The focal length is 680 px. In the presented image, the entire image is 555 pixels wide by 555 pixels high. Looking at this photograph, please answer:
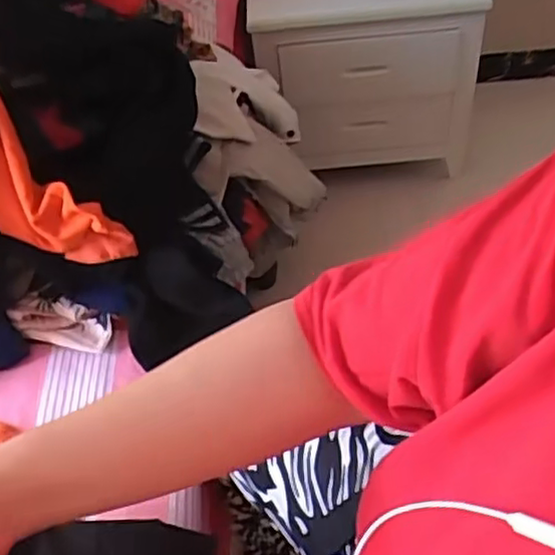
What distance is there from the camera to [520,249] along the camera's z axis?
0.32 metres

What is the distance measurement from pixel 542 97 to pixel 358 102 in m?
0.65

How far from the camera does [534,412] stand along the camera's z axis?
31.7cm

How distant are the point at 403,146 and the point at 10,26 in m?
1.07

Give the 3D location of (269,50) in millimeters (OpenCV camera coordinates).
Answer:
(-16, -460, 1354)

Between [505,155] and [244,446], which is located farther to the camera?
[505,155]

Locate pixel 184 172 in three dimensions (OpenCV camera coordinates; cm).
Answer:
(-12.6, -14.3, 91.5)

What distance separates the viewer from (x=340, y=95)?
4.731ft

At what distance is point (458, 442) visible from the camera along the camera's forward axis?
1.188 ft

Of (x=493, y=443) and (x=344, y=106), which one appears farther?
(x=344, y=106)

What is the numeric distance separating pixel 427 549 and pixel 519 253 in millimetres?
175

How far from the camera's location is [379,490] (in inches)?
18.15

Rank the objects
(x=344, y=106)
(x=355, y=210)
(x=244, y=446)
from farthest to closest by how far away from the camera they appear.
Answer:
(x=355, y=210) > (x=344, y=106) > (x=244, y=446)

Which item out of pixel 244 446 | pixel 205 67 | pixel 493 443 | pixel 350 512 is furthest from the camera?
pixel 205 67

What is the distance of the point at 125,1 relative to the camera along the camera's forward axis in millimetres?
1100

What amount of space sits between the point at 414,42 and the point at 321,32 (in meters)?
0.20

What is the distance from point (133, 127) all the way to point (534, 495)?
68.9cm

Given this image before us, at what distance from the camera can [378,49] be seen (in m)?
1.38

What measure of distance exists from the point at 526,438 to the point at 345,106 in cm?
123.9

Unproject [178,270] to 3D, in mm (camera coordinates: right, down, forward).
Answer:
(-119, -9, 817)

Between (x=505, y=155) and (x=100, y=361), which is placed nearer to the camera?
(x=100, y=361)

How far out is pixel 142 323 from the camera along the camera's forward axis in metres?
0.81

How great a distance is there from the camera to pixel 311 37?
136.4 cm
